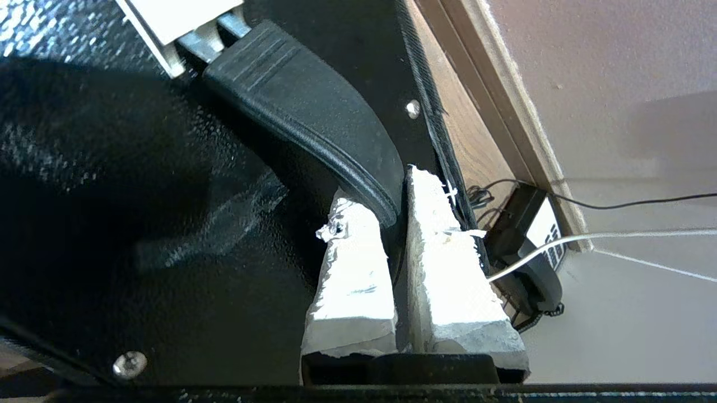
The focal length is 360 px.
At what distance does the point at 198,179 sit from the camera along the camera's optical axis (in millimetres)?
121

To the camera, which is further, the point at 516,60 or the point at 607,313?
the point at 607,313

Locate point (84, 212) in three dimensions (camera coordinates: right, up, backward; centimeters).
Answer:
(-7.8, -0.3, -10.2)

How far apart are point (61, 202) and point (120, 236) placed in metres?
0.018

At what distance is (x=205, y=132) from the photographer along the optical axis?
11.9 cm

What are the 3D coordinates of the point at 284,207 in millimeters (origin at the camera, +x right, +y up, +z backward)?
(-30, -2, -143)

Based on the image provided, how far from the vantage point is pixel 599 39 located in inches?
13.21

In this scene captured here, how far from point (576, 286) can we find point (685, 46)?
509mm

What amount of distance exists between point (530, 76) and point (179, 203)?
412 mm

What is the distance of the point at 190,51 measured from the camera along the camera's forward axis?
11.0cm

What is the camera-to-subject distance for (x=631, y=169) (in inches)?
17.26

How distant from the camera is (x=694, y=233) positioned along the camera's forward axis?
1.550ft

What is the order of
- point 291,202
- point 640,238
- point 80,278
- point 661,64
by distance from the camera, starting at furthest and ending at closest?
point 640,238, point 661,64, point 291,202, point 80,278

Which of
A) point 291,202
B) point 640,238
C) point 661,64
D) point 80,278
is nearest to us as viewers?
point 80,278

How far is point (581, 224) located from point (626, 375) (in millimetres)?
256

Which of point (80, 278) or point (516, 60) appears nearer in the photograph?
point (80, 278)

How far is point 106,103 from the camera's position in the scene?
10.4 centimetres

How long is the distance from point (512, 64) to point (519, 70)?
11 mm

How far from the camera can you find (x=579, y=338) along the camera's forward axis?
0.645m

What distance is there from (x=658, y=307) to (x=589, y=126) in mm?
393

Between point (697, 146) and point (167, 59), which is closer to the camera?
point (167, 59)

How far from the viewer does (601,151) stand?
44.1cm

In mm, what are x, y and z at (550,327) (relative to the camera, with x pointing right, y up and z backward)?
(368, -239, -686)
